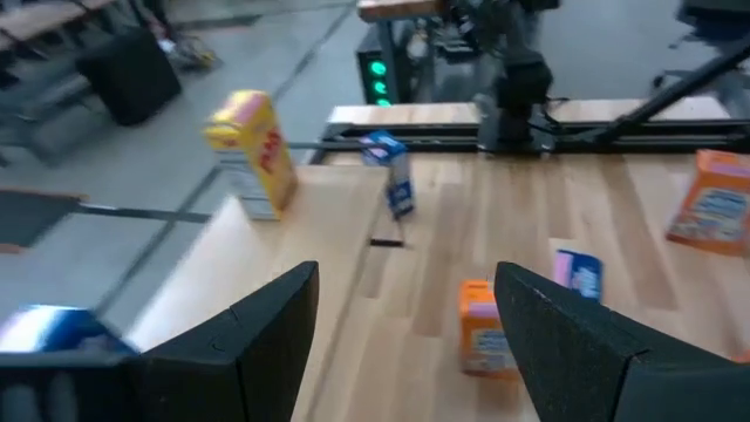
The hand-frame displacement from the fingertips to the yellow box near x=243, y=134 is fourteen centimetres left, zero centimetres up and twenty-six centimetres forward.
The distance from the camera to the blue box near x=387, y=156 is fifty-four centimetres.
